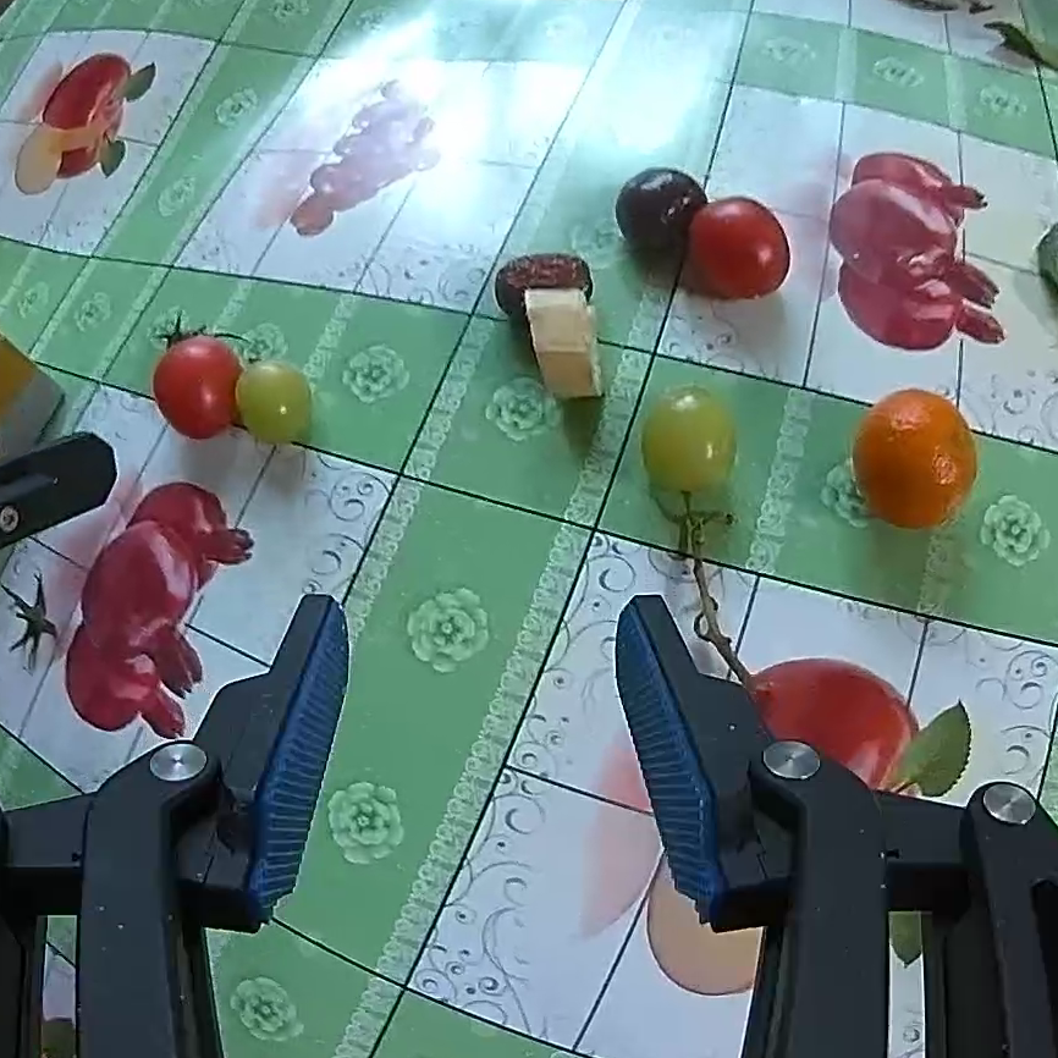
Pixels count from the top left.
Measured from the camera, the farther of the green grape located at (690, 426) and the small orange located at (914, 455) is the green grape.
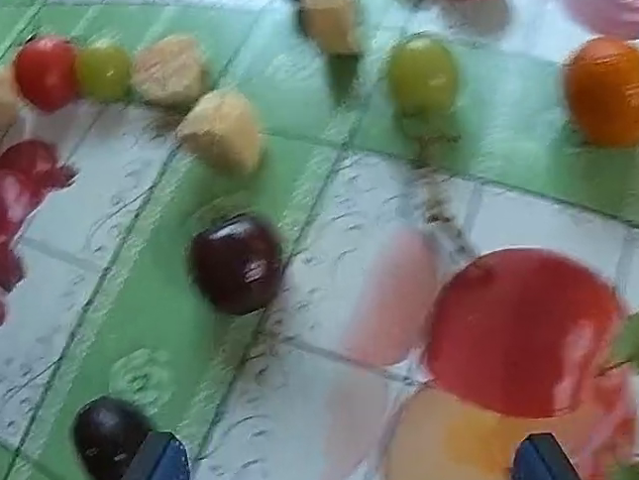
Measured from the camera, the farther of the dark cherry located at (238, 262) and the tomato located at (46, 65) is the tomato.
